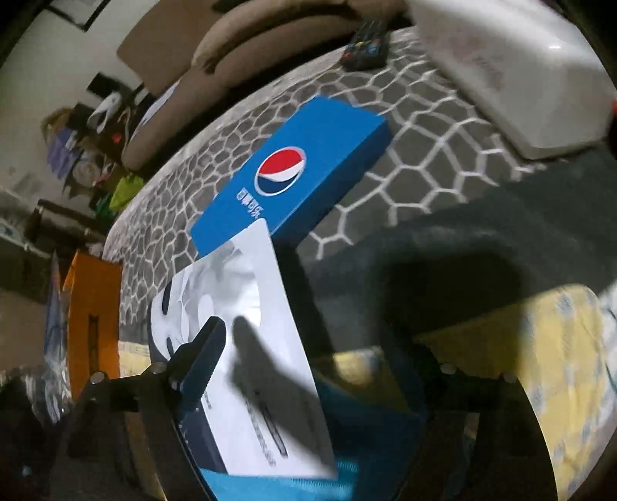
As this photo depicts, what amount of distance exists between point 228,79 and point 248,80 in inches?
2.69

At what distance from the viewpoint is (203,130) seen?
1.056ft

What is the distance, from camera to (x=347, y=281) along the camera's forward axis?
135mm

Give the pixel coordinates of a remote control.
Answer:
[365, 42]

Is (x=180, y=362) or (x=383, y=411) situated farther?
(x=383, y=411)

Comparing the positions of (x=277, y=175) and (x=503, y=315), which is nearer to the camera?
(x=503, y=315)

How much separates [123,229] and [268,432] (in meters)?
0.476

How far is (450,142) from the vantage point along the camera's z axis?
126mm

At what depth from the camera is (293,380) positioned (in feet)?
0.333

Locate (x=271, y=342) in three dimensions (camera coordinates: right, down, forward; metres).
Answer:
(-0.016, 0.043, 0.113)

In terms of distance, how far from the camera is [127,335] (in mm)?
257

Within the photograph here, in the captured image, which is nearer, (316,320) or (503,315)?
(503,315)

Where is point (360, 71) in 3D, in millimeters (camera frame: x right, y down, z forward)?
(62, -198, 192)

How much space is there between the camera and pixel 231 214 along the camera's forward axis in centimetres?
16.6

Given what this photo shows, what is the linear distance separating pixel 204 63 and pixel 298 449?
0.900 metres

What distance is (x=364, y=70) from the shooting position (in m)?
0.189

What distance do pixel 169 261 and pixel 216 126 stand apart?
0.681 ft

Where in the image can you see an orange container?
(92, 320)

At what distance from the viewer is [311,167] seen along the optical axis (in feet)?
0.469

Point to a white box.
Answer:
[513,73]
